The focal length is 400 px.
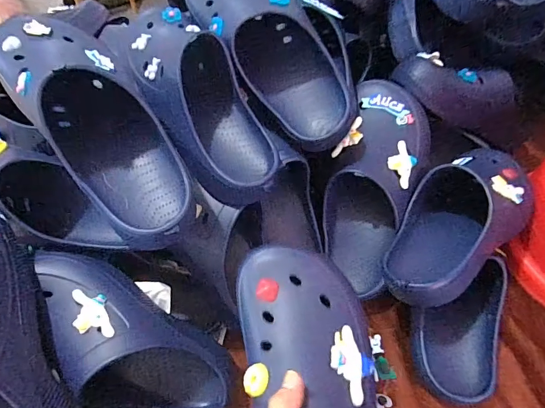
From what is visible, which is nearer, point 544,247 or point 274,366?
point 274,366

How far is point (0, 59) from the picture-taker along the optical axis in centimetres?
41.5

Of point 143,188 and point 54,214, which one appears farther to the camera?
point 54,214

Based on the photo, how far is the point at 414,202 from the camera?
1.733 feet

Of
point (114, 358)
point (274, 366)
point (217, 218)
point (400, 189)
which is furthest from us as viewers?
point (400, 189)

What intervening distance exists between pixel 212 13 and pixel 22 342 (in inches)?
17.00

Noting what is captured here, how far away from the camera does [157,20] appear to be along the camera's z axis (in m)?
0.54

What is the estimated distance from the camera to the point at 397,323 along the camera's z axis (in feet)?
1.80

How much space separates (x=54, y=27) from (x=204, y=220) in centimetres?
27.4

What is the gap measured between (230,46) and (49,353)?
1.262 feet

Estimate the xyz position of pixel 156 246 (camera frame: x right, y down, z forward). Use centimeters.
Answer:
(-13.8, 5.0, 45.8)

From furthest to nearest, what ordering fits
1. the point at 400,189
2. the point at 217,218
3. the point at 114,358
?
the point at 400,189 → the point at 217,218 → the point at 114,358

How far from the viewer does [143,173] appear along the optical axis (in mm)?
417

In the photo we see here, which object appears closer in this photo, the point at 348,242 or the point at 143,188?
the point at 143,188

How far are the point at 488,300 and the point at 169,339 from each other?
40.9cm

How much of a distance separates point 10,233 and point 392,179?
447 mm

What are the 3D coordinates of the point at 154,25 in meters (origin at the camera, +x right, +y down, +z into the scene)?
(-0.157, -0.235, 0.526)

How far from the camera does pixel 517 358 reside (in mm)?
517

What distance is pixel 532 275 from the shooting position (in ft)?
1.88

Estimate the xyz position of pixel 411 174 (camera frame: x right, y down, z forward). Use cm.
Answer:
(17.8, -3.7, 52.7)

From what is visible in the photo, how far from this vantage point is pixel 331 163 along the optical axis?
0.55m

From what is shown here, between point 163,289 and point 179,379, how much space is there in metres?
0.11

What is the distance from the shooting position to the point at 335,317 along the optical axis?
34.6 cm
